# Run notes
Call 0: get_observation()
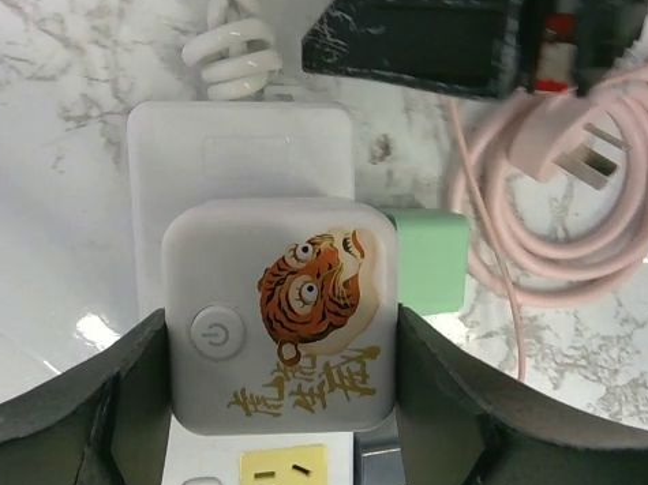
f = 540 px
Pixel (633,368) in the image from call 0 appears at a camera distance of 275 mm.
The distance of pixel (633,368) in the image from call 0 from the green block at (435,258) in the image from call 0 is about 143 mm.
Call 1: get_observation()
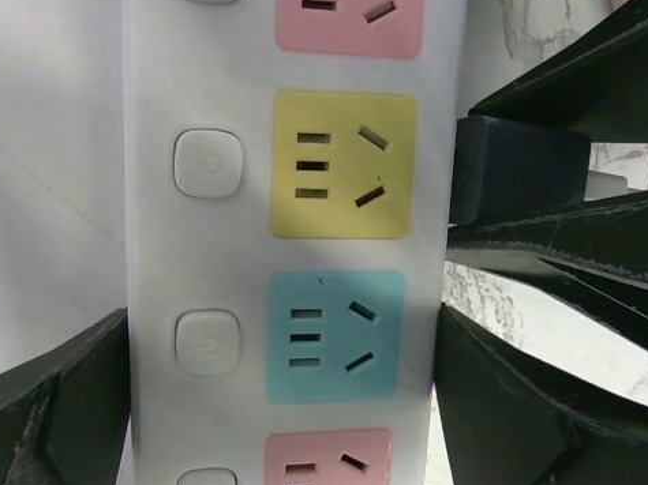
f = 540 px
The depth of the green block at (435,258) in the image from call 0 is 207 mm.
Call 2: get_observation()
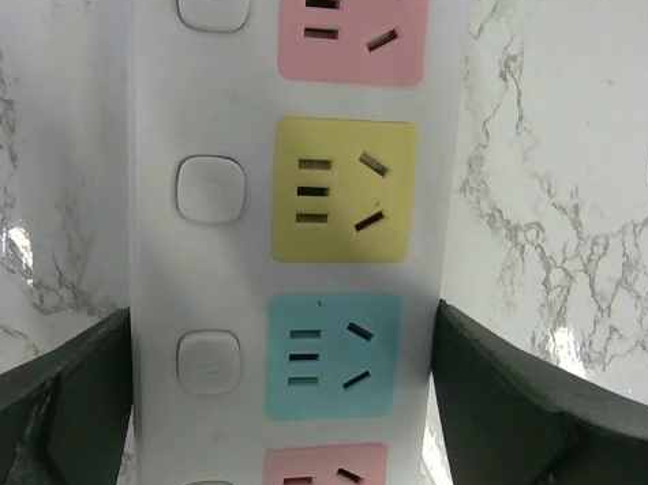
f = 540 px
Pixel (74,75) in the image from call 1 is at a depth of 134 mm.
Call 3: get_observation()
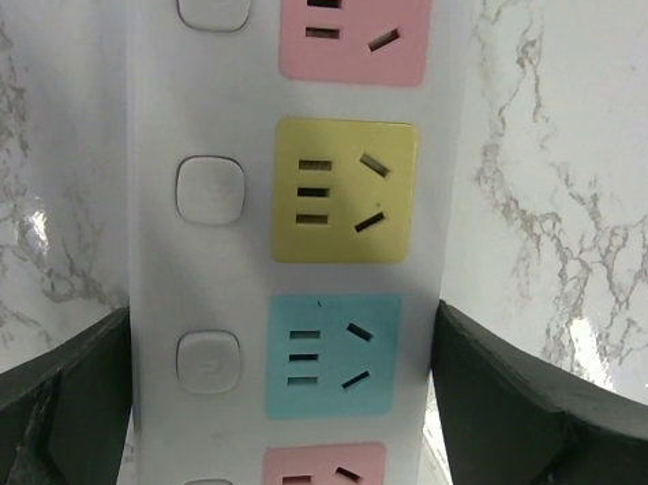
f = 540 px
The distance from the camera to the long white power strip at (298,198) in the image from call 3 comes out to 119 mm.
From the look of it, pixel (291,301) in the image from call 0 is 125 mm from the camera.
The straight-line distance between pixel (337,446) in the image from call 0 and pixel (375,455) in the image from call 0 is 22 mm.
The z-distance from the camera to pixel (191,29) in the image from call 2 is 113 mm.
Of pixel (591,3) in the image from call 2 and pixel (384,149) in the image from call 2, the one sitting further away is pixel (591,3) in the image from call 2.
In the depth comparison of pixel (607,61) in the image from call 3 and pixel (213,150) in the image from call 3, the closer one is pixel (213,150) in the image from call 3.
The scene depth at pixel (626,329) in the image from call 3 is 206 mm.
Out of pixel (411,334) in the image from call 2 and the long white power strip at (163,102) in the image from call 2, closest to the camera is the long white power strip at (163,102) in the image from call 2.
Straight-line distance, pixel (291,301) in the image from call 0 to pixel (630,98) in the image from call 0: 207 mm.
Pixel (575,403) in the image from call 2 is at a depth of 84 mm.
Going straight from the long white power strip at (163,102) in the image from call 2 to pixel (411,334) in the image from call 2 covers 81 mm.
